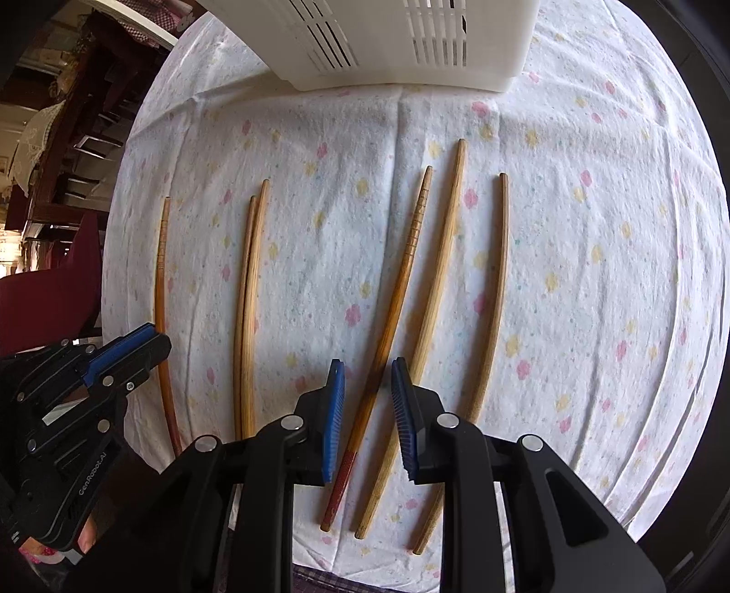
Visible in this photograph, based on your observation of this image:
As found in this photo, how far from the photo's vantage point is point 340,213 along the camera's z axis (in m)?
0.14

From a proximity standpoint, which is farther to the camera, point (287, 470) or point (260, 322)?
point (260, 322)

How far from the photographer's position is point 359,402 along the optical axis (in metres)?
0.14

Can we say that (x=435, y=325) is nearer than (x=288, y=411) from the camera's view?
Yes

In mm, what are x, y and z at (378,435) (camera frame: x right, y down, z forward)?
(7, 73, 135)

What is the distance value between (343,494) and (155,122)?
0.37 metres

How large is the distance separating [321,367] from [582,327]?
13.6 cm

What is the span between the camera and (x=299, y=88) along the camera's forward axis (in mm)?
138

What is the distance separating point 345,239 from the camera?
13.8 centimetres

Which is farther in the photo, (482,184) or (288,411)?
(288,411)

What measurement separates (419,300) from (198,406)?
174mm

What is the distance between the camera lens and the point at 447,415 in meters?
0.08

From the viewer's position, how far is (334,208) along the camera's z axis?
138 mm

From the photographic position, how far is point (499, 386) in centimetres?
12.0

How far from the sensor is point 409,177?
127mm

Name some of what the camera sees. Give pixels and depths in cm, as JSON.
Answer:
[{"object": "paler stick", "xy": [438, 283], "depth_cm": 12.4}, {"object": "red-ended chopstick", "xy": [392, 311], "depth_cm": 12.9}]

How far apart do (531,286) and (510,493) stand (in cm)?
9.2

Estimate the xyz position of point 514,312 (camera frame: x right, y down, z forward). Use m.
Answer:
(0.069, 0.007, 0.117)
